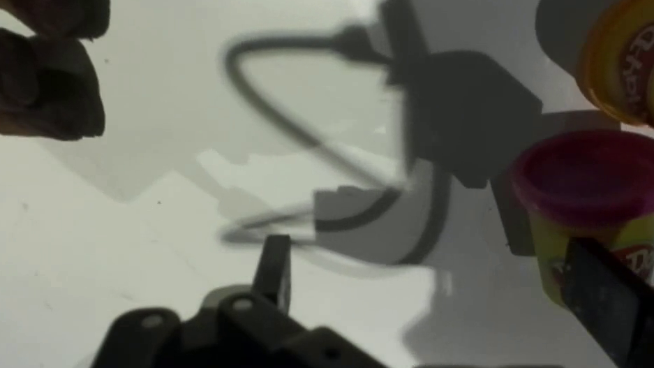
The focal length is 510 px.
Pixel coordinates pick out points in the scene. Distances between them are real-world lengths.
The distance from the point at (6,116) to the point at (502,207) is 7.8 inches.
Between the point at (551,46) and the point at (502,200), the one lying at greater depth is the point at (502,200).
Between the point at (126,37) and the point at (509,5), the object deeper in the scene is the point at (126,37).
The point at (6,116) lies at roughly 7.7 inches from the camera.
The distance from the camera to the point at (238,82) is 8.3 inches.
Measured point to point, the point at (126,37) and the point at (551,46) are 6.5 inches apart.
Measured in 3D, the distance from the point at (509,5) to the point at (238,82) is 4.2 inches.
